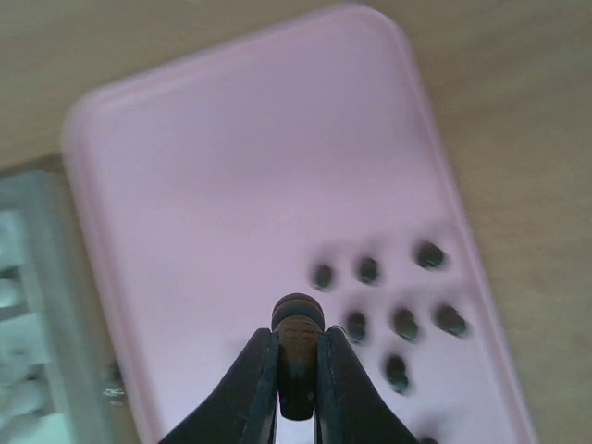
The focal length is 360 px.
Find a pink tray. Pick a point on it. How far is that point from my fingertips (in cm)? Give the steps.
Where the fingertips would meet: at (300, 349), depth ≈ 9.5 cm
Pink tray: at (278, 152), depth ≈ 23.0 cm
Ahead = object depth − fingertip depth = 23.0 − 9.5 = 13.5 cm
Right of the fingertips ≈ -1.2 cm
Down from the fingertips ≈ -7.8 cm
Distance = √(ahead² + right² + down²) = √(13.5² + (-1.2)² + (-7.8)²) = 15.6 cm
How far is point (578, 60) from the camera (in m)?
0.217
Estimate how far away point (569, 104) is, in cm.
21.7
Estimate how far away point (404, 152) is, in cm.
22.3
